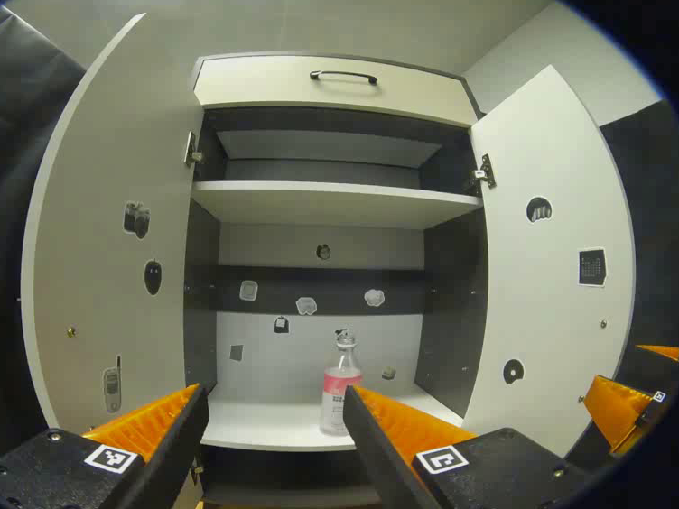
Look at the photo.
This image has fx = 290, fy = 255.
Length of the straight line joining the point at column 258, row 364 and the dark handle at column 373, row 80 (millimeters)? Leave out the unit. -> 688
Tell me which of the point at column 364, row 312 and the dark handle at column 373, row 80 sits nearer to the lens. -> dark handle at column 373, row 80
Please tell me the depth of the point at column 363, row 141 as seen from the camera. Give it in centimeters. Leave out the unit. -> 55.0
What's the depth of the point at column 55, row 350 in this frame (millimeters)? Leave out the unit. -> 102
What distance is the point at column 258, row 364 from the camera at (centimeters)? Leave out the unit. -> 58.7
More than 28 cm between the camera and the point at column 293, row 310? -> yes
